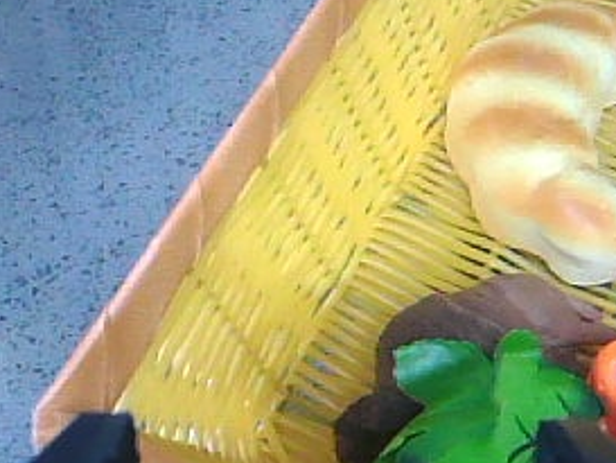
Query: Not the pixel distance, the real one: how far is the point at <373, 409> from the point at <260, 105>? Tell me briefly.
Result: Around 0.085 meters.
Query: Tell me by how much the point at <271, 224> is farther from the camera than the point at <506, 355>. Tell me briefly.
Result: Estimated 0.045 meters.
Query: Depth estimate for the point at <511, 385>, please. Answer in a sentence.
Result: It's about 0.249 meters away.
Query: From the camera's point of view, is the point at <3, 127> or the point at <260, 105> farther away? Tell me briefly.
Result: the point at <3, 127>
Query: How far is the point at <373, 409> from me, looking through this camera? Tell me briefly.
Result: 0.283 meters from the camera.
Query: Checking: how far is the point at <305, 398> from my camera right now? Tell me briefly.
Result: Close to 0.310 meters.
Query: Report the point-to-point distance between the point at <511, 385> and the point at <3, 127>. Tell me briefly.
Result: About 0.221 meters.
